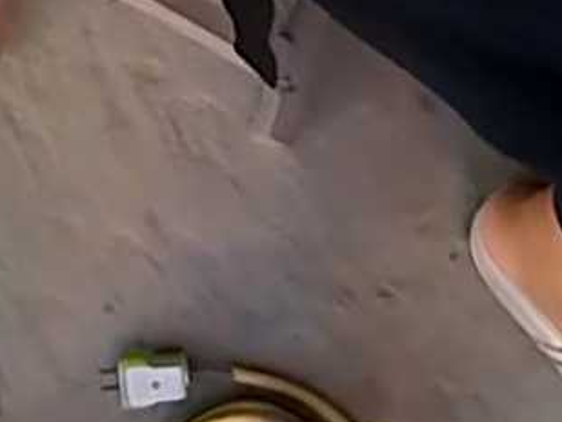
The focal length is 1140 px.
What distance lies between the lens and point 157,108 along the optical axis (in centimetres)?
84.6

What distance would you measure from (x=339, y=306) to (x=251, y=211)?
0.303ft

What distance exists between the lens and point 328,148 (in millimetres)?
820

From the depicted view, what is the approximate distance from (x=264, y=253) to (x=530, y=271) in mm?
194

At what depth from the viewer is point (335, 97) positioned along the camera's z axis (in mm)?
827

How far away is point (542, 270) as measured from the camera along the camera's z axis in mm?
702

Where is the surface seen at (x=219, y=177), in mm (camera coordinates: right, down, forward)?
(-44, -25, 829)

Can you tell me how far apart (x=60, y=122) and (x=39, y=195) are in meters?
0.056

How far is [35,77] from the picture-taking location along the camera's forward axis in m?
0.857

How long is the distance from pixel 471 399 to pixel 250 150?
23.5cm

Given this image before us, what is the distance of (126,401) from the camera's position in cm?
78.4

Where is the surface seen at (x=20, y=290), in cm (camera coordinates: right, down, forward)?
(-18.4, 5.5, 83.0)

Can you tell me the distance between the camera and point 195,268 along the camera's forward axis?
0.818 metres

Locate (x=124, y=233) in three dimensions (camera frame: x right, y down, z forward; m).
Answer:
(-0.111, 0.016, 0.830)

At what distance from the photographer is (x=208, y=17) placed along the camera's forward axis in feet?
2.405

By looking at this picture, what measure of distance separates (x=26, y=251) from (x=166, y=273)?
0.103 metres

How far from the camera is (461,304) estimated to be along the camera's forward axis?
796 mm

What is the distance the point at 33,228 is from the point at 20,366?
98 millimetres
